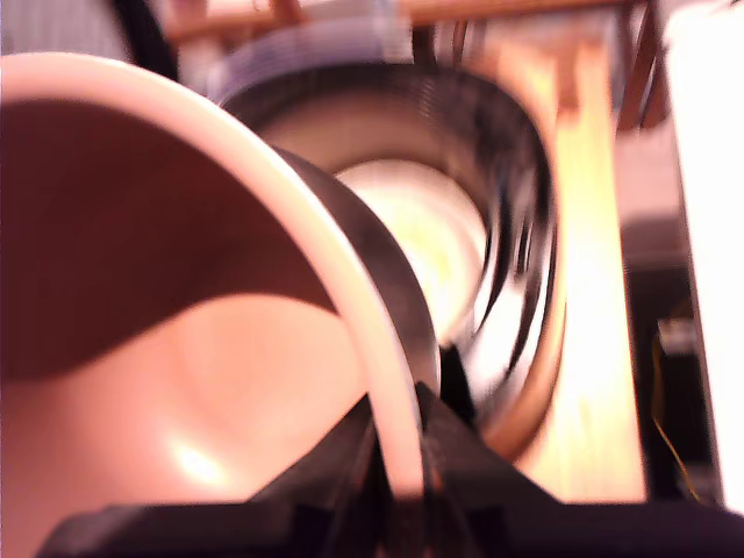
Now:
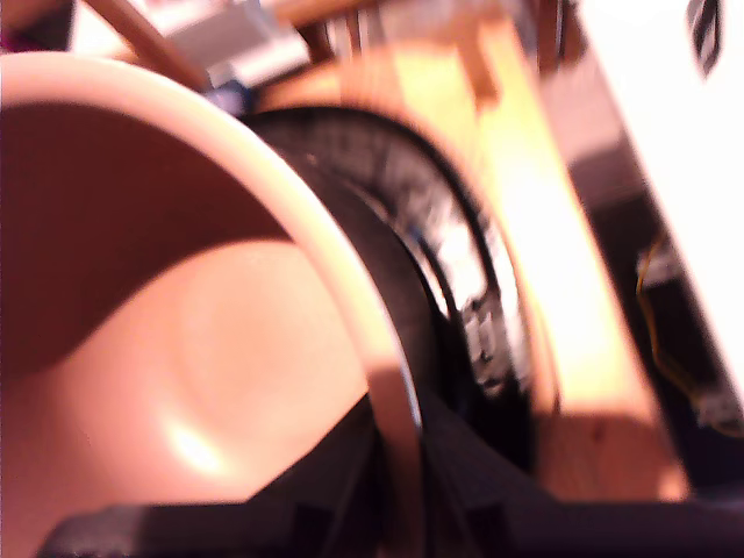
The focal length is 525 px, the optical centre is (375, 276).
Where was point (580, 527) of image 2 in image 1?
on the gripper
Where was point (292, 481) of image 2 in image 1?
on the gripper
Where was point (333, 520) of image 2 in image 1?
on the gripper
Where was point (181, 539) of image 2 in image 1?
on the gripper
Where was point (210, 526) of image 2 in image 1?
on the gripper
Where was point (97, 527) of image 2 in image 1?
on the gripper
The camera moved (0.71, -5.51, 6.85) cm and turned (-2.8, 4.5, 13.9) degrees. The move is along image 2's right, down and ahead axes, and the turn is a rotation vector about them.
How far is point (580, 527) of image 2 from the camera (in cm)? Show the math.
Match in image 1: it moves with the camera, so can't triangulate
Depth by eye: about 5.4 cm
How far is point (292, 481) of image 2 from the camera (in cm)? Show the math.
Match in image 1: it moves with the camera, so can't triangulate
Depth by eye: about 8.7 cm
